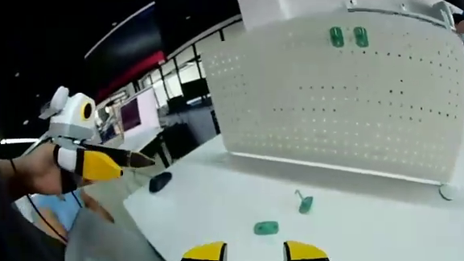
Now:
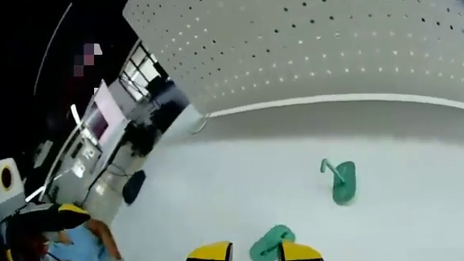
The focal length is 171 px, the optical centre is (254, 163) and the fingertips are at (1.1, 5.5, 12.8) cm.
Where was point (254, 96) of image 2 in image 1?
[267, 151]
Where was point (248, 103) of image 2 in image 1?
[262, 154]
